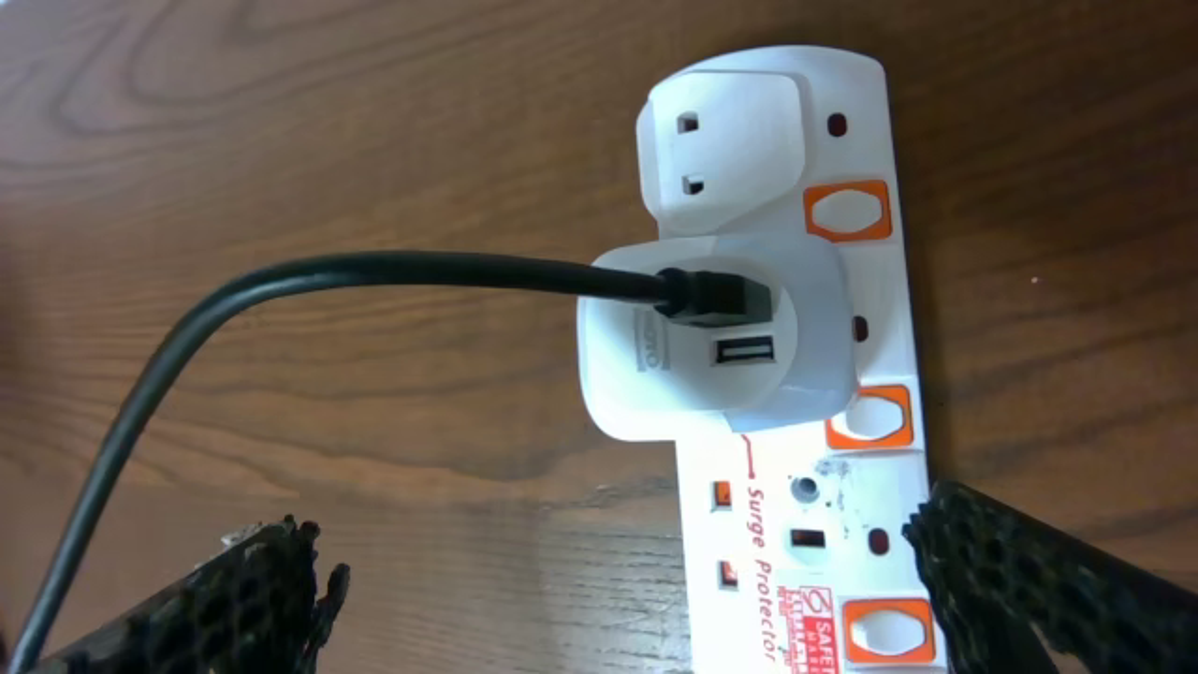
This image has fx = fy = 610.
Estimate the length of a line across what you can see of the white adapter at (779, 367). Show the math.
Actual size ≈ 8.6 cm
Edges: (582, 387), (914, 354)
Size in the image = √((914 − 582)² + (387 − 354)²) = 334 px
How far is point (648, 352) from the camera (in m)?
0.15
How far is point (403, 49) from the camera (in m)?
0.27
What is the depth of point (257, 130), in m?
0.31
